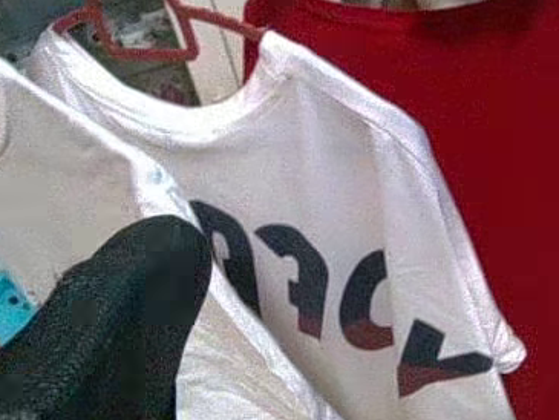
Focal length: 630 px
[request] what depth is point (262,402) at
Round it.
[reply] 15 in
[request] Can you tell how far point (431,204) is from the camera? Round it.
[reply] 13 in
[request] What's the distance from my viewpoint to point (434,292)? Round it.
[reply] 15 in
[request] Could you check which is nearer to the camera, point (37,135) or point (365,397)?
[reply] point (37,135)
